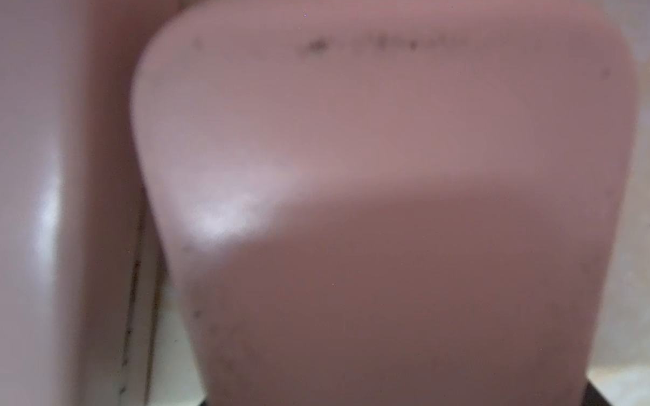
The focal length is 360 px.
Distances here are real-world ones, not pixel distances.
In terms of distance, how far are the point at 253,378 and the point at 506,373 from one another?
41 mm

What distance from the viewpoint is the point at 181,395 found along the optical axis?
0.12m

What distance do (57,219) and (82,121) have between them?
0.01 m

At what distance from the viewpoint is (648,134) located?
2.79 inches

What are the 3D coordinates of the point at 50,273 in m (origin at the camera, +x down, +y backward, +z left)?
(0.010, -0.068, 0.042)

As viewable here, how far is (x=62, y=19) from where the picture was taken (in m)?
0.05

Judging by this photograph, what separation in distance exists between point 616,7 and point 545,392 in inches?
2.85

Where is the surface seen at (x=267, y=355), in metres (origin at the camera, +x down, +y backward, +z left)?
(0.022, -0.062, 0.008)

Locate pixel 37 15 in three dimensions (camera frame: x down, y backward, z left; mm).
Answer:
(-23, -54, 36)

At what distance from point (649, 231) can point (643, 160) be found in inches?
0.76

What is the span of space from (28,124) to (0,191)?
0.43 inches

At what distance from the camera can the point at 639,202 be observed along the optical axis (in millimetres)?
77

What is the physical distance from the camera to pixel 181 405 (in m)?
0.12

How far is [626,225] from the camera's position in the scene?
8.0 cm

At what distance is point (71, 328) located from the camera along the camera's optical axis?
7.3 centimetres

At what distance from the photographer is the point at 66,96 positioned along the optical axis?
0.06m

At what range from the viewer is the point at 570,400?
58mm

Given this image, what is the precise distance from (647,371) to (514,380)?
78 mm

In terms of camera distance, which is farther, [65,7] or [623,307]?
[623,307]

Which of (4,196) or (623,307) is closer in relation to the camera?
(4,196)
